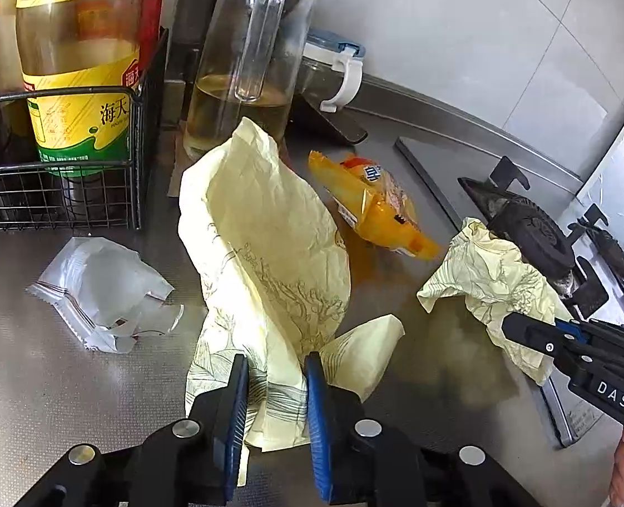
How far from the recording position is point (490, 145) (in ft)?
1.890

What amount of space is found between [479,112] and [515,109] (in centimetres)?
9.8

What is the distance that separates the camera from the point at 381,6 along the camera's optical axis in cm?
36.8

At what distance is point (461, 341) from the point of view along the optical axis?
22.3cm

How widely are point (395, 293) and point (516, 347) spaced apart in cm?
9.3

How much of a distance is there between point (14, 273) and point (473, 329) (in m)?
0.313

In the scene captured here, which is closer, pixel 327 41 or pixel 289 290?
pixel 289 290

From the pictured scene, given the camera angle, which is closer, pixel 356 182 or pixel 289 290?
pixel 289 290

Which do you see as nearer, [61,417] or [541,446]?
[61,417]

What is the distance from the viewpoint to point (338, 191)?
24.7 centimetres

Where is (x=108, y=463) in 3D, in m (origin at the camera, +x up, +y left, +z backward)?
(-0.050, 0.048, -0.060)

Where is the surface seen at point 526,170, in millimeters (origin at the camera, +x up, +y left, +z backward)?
(193, -486, -647)

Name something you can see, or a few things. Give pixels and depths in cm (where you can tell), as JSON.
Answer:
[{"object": "stove", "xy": [530, 233], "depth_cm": 32.8}, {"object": "torn white plastic wrapper", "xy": [105, 292], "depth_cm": 12.5}, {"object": "crumpled pale yellow paper wrapper", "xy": [272, 253]}]

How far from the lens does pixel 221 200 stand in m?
0.141

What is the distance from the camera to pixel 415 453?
0.217ft

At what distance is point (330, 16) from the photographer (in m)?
0.370

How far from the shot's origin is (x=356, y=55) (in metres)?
0.318

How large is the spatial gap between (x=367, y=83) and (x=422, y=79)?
10.4 centimetres
